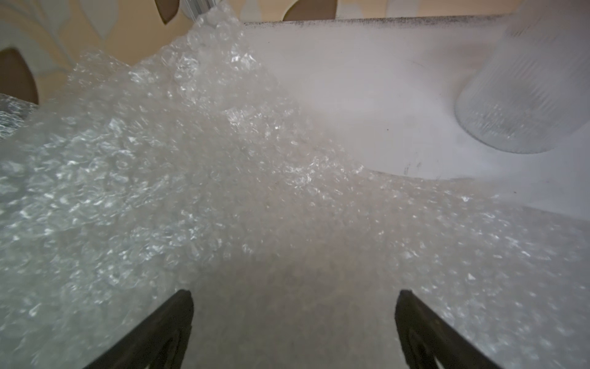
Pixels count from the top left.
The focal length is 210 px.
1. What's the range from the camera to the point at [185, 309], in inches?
around 3.5 inches
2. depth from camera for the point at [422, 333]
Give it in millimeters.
around 75 millimeters
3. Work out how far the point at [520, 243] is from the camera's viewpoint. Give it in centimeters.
around 14.7 centimeters
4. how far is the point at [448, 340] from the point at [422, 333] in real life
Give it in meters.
around 0.011 meters
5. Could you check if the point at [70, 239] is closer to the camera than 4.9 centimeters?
no
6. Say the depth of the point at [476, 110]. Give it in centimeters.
around 21.2 centimeters
